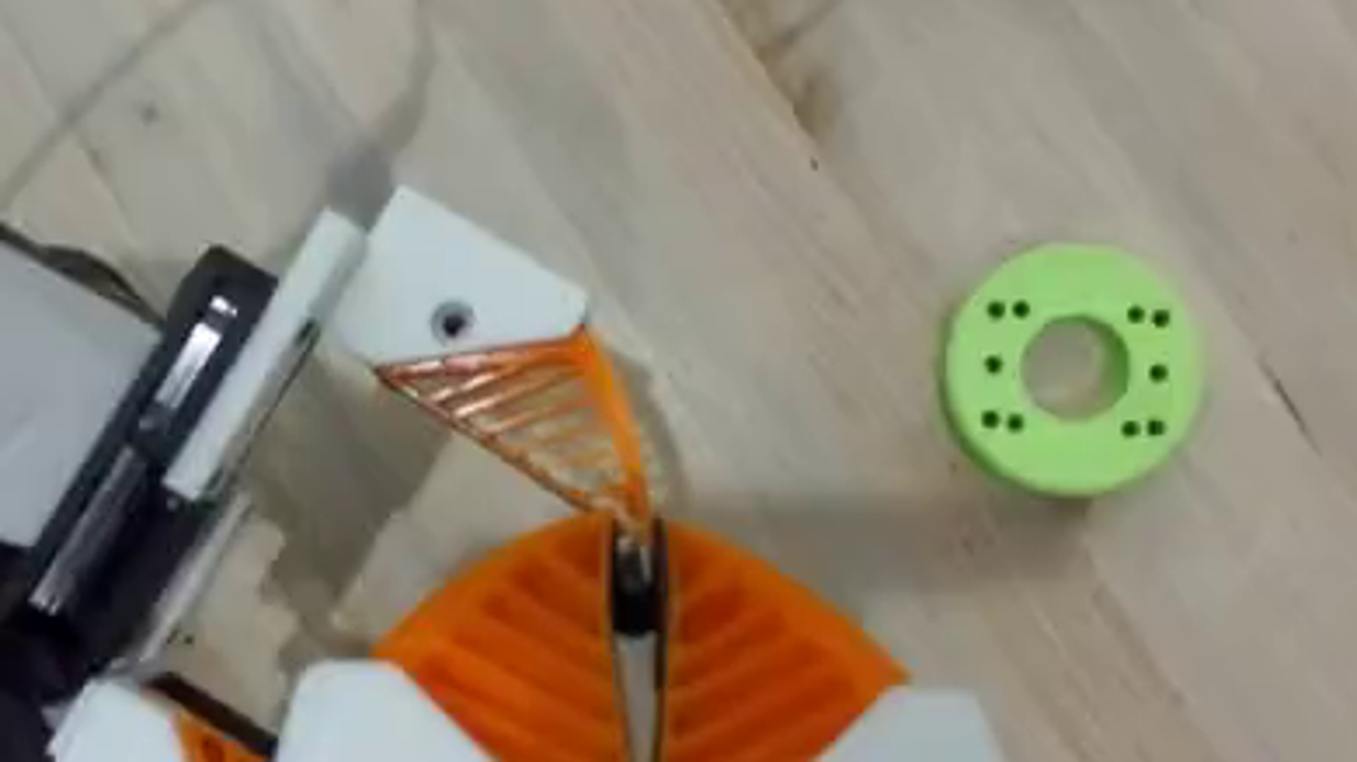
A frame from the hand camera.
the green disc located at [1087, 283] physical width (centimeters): 9.0
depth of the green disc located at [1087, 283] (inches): 17.6
